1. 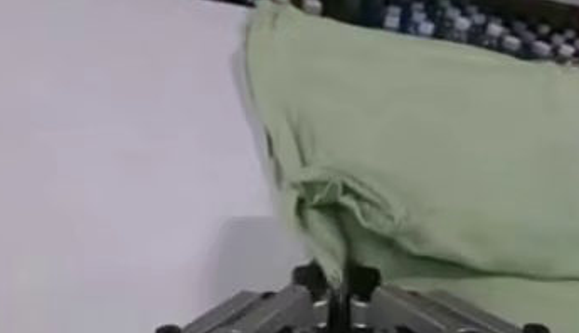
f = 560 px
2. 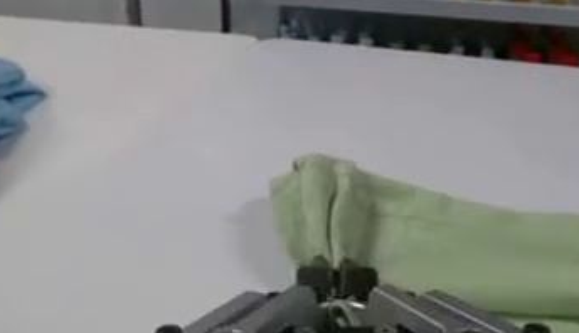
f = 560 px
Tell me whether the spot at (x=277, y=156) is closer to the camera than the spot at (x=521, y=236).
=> no
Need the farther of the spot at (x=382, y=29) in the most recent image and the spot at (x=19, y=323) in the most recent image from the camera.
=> the spot at (x=382, y=29) in the most recent image
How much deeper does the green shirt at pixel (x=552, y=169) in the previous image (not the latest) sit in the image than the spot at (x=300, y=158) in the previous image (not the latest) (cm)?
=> 4.8 centimetres
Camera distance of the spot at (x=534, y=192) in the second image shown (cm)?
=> 30.9 centimetres
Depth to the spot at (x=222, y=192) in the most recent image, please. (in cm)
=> 30.3 centimetres
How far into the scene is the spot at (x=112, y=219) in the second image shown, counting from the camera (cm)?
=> 27.9 centimetres
